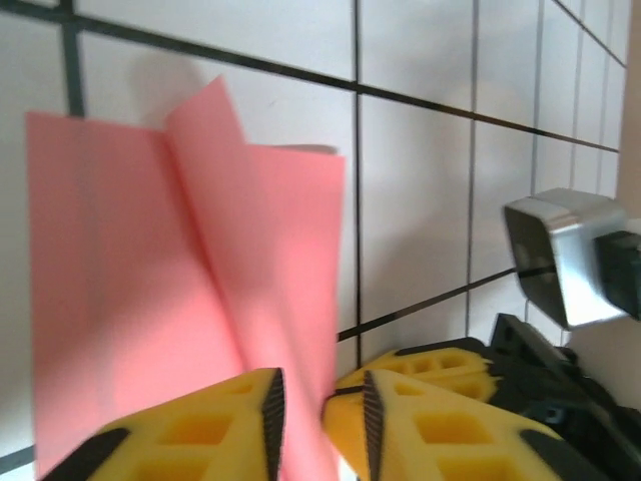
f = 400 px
So how far away from us is the surface at <264, 175> in this picture? Round it. About 13 cm from the camera.
Do you think the surface at <517, 217> or the surface at <267, 119> is closer to the camera? The surface at <267, 119> is closer.
As seen in the photo, which lies farther from the camera: the surface at <201, 340> or the surface at <94, 98>? The surface at <201, 340>, it's more distant.
